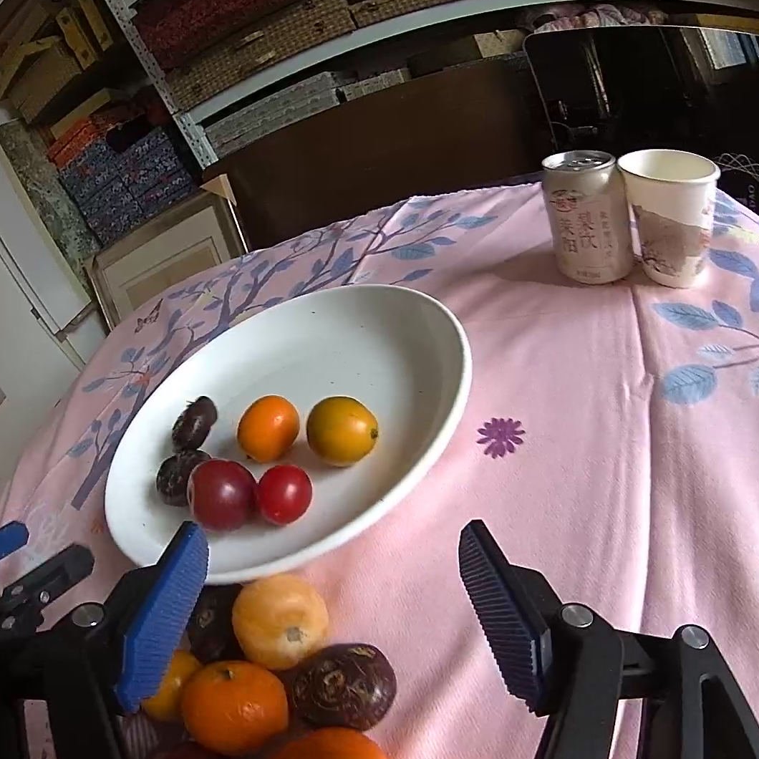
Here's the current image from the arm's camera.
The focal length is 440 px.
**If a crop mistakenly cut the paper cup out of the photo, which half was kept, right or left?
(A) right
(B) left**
(B) left

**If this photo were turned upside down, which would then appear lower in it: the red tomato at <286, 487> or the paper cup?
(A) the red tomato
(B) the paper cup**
(B) the paper cup

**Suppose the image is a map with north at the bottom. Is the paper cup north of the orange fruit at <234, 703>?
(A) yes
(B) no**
(B) no

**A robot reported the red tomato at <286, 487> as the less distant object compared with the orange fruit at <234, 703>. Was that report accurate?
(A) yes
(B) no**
(B) no

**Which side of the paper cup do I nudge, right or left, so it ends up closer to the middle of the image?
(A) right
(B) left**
(A) right

